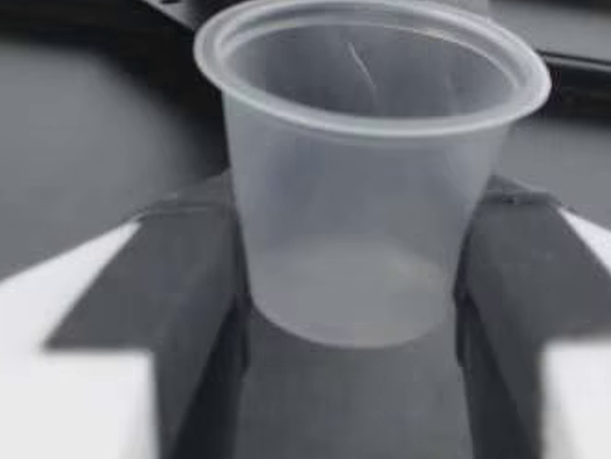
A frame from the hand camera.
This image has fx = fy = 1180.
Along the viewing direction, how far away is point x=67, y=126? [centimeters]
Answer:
approx. 50 centimeters
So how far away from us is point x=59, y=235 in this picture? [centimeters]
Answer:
approx. 43 centimeters
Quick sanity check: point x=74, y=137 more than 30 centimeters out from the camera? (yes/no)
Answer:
yes
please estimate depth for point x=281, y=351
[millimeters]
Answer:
approx. 391 millimeters
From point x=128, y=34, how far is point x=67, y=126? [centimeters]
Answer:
approx. 10 centimeters
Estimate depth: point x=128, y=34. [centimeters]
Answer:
approx. 58 centimeters
